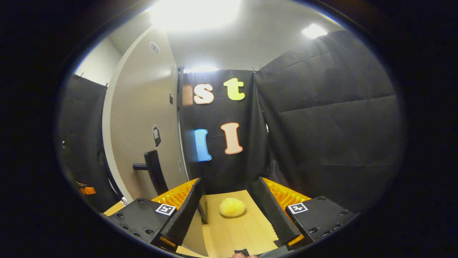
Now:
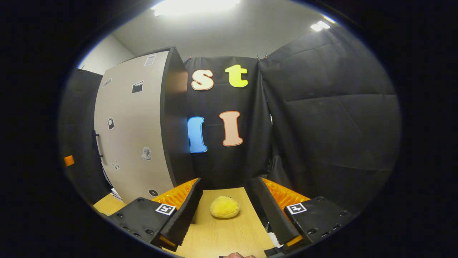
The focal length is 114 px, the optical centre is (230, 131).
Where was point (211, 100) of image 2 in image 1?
[212, 113]
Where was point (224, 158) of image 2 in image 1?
[227, 164]
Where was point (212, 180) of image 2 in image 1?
[217, 185]
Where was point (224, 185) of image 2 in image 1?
[227, 190]
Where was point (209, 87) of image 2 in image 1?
[210, 101]
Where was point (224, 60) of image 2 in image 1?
[222, 73]
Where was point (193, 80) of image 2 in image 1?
[195, 94]
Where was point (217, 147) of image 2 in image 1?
[220, 155]
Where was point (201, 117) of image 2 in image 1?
[205, 129]
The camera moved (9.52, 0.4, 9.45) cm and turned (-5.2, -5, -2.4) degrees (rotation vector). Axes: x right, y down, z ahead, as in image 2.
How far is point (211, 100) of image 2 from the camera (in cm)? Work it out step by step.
Match in image 1: (212, 113)
Lens distortion: too large to triangulate
Depth by eye ≈ 90.0 cm
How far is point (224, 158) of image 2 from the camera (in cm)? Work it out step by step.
Match in image 1: (227, 164)
Lens distortion: too large to triangulate
Depth by eye ≈ 92.7 cm
